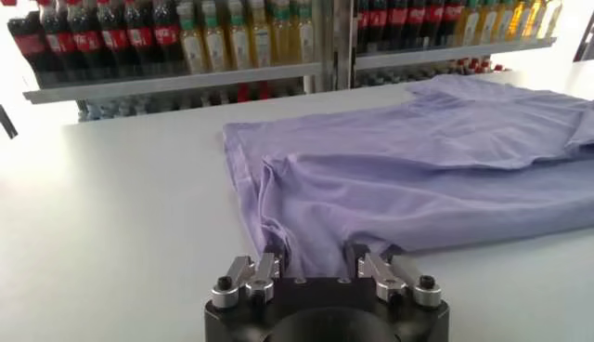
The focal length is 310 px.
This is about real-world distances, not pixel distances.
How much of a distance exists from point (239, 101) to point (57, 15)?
54.3 centimetres

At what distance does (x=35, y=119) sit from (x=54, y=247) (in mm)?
1342

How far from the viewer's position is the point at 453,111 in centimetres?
45.6

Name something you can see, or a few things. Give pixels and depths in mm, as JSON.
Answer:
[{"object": "T-shirt", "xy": [418, 176], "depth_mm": 314}]

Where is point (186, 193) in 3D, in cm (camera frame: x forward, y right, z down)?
(31.5, -11.4, 1.8)

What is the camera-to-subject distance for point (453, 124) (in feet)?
1.370

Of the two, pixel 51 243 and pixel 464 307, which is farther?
pixel 51 243

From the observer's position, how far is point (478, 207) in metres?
0.258

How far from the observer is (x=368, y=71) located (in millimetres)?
1288

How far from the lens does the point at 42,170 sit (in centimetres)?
36.3

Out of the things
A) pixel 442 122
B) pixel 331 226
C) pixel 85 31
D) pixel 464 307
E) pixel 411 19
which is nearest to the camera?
pixel 464 307

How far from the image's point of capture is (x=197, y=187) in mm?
323

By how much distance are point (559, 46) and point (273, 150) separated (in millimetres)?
1582

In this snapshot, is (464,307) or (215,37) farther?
(215,37)

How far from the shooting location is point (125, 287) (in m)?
0.222

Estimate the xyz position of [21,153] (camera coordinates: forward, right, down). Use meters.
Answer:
(0.400, -0.363, -0.029)

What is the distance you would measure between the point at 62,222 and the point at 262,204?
190 mm

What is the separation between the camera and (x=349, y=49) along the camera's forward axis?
917 mm
